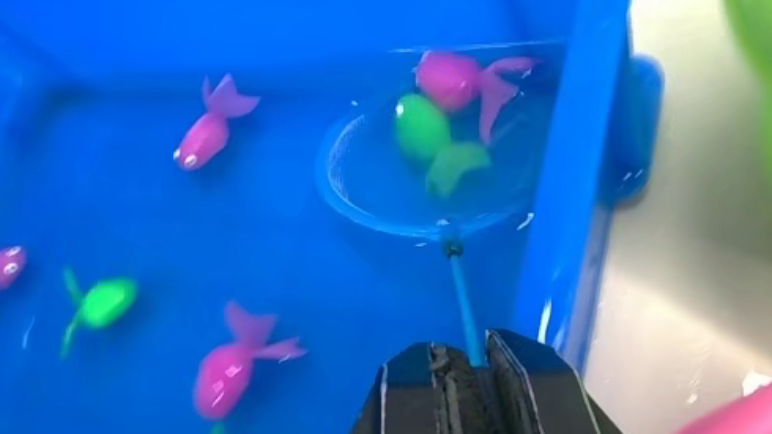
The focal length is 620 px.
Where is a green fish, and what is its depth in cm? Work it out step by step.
Pixel: (429, 131)
Endpoints: (403, 98), (462, 176)
Apparent size = sqrt((462 - 403)^2 + (176 - 98)^2) = 98 px
Actual size ≈ 3.2 cm
Depth = focal length * actual size / apparent size = 620 * 3.2 / 98 = 20.2 cm
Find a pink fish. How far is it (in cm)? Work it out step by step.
Pixel: (460, 76)
Endpoints: (429, 52), (508, 100)
Apparent size = sqrt((508 - 429)^2 + (100 - 52)^2) = 92 px
Actual size ≈ 3.1 cm
Depth = focal length * actual size / apparent size = 620 * 3.1 / 92 = 20.9 cm
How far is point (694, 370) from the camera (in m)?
0.169
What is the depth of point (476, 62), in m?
0.197
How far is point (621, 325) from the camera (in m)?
0.180
